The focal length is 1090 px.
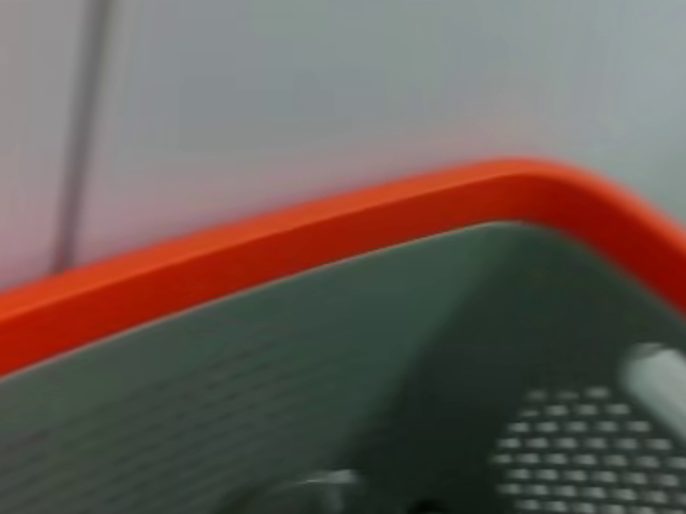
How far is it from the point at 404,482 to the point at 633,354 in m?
0.130

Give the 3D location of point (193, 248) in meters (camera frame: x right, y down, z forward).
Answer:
(-0.043, -0.002, 0.319)

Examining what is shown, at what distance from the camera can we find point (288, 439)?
420mm

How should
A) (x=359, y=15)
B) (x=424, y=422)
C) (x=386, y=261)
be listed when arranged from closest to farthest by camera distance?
(x=359, y=15) → (x=386, y=261) → (x=424, y=422)

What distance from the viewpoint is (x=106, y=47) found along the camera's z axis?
10.60 inches

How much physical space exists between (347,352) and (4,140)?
0.169m

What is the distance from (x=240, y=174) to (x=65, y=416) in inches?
3.44

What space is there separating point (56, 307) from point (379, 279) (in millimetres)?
126

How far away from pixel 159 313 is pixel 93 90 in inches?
2.96

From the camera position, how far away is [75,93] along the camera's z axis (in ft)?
0.900

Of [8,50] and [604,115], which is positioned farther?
[604,115]

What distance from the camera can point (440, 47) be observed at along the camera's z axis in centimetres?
34.2

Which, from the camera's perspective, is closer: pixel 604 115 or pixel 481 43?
pixel 481 43

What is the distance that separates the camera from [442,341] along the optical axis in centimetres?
43.3

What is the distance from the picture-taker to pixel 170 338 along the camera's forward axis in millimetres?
333

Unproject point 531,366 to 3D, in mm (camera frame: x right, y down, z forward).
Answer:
(75, 44, 435)

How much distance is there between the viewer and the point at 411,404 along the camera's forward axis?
1.490 feet

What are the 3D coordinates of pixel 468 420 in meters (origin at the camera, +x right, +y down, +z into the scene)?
(0.053, 0.069, 0.460)

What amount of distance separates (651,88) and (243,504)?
232 mm

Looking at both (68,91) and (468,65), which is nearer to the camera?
(68,91)

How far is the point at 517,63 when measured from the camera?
37.2 centimetres

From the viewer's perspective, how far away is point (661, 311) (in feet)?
1.278

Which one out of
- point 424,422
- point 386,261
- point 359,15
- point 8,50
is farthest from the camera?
point 424,422
